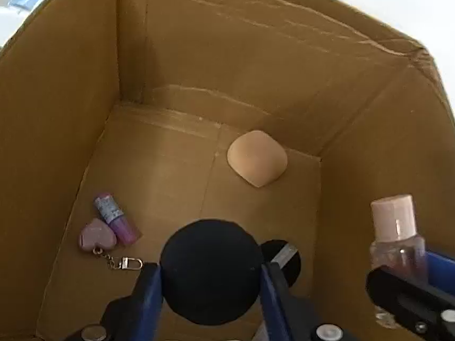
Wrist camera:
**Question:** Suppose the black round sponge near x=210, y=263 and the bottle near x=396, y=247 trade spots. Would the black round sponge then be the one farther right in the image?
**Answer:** yes

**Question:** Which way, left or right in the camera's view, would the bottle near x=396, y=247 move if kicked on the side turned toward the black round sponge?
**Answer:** right

